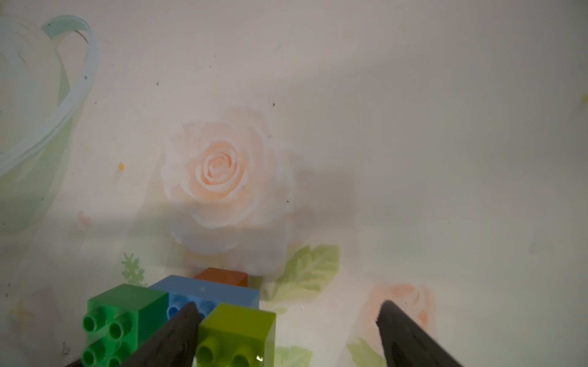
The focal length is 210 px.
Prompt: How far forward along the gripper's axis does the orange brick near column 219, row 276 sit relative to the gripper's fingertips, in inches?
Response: 1.7 in.

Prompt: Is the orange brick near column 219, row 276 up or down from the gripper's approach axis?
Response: Down.

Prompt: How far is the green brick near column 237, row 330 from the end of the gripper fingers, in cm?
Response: 2.5 cm.

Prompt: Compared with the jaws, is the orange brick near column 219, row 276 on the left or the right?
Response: Left.

